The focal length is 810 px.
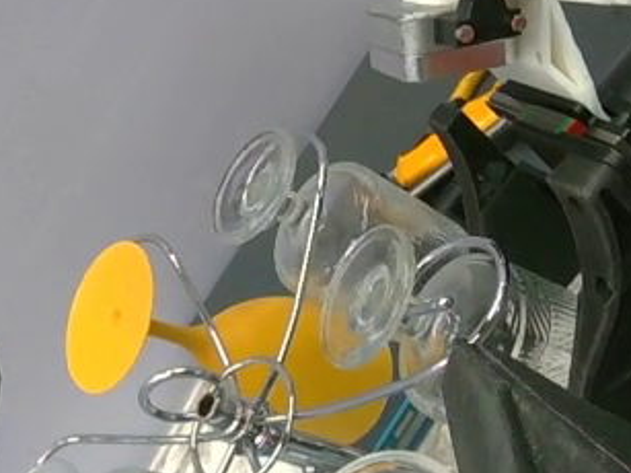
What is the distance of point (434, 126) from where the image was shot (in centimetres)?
34.0

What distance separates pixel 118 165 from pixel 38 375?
0.704 feet

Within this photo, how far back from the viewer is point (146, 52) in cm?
73.5

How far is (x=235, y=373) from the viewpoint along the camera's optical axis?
34.3 cm

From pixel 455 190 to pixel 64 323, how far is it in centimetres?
38.3

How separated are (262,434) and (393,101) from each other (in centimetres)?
52.6

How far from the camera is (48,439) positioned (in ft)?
2.534

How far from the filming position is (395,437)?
626 mm

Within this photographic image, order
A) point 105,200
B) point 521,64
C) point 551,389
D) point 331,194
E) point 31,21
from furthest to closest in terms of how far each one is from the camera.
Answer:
point 105,200 → point 31,21 → point 331,194 → point 521,64 → point 551,389

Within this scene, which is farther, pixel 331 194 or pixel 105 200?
pixel 105 200

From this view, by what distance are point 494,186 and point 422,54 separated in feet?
0.309

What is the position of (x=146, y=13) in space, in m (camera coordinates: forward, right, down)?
(0.726, -0.153, -0.202)

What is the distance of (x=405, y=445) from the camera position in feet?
2.085

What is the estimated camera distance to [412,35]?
0.268 m

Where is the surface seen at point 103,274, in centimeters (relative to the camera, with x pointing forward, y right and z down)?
(40.2, -10.8, 1.9)

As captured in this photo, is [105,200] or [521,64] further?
[105,200]

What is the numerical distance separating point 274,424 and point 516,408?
0.697ft

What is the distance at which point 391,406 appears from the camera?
2.049ft

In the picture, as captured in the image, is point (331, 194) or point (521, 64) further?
point (331, 194)

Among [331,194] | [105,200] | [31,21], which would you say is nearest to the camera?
[331,194]

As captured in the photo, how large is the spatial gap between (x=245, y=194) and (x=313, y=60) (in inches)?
20.37

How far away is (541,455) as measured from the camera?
107 mm

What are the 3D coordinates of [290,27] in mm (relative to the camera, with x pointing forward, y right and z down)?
(823, -26, -211)
